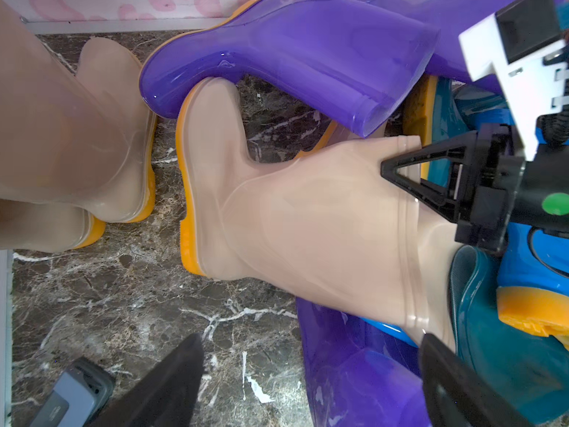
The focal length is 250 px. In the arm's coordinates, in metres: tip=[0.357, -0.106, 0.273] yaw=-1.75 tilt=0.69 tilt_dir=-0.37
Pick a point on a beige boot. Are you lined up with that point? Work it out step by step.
Beige boot: pixel (309, 216)
Spot straight below the gripper: (281, 284)
Gap right in the image ≈ 0.022 m
Gap up in the image ≈ 0.073 m
Image right, in the arm's axes = (cos(yaw), sin(yaw)) = (cos(-1.75), sin(-1.75)) = (-0.178, -0.984)
Image up, in the arm's axes = (-sin(yaw), cos(yaw)) = (0.984, -0.178)
Move = gap right × image right + gap up × image up = 0.022 × (-0.178, -0.984) + 0.073 × (0.984, -0.178) = (0.068, -0.035) m
Target = tip + move = (0.357, -0.106) + (0.068, -0.035) = (0.425, -0.141) m
Length of the move = √(0.068² + (-0.035)²) = 0.076 m
Lined up (within 0.02 m)? 0.076 ≥ 0.02, so no
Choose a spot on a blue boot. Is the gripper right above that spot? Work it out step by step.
Blue boot: pixel (559, 265)
Spot straight below the gripper: (281, 284)
Gap right in the image ≈ 0.270 m
Gap up in the image ≈ 0.025 m
Image right, in the arm's axes = (cos(yaw), sin(yaw)) = (cos(-1.75), sin(-1.75)) = (-0.178, -0.984)
Image up, in the arm's axes = (-sin(yaw), cos(yaw)) = (0.984, -0.178)
Move = gap right × image right + gap up × image up = 0.270 × (-0.178, -0.984) + 0.025 × (0.984, -0.178) = (-0.023, -0.270) m
Target = tip + move = (0.357, -0.106) + (-0.023, -0.270) = (0.334, -0.376) m
Length of the move = √((-0.023)² + (-0.270)²) = 0.271 m
Lined up (within 0.02 m)? 0.271 ≥ 0.02, so no
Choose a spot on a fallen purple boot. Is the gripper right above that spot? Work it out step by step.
Fallen purple boot: pixel (289, 52)
Spot straight below the gripper: (281, 284)
Gap right in the image ≈ 0.002 m
Gap up in the image ≈ 0.272 m
Image right, in the arm's axes = (cos(yaw), sin(yaw)) = (cos(-1.75), sin(-1.75)) = (-0.178, -0.984)
Image up, in the arm's axes = (-sin(yaw), cos(yaw)) = (0.984, -0.178)
Move = gap right × image right + gap up × image up = 0.002 × (-0.178, -0.984) + 0.272 × (0.984, -0.178) = (0.267, -0.050) m
Target = tip + move = (0.357, -0.106) + (0.267, -0.050) = (0.624, -0.156) m
Length of the move = √(0.267² + (-0.050)²) = 0.272 m
Lined up (within 0.02 m)? 0.272 ≥ 0.02, so no
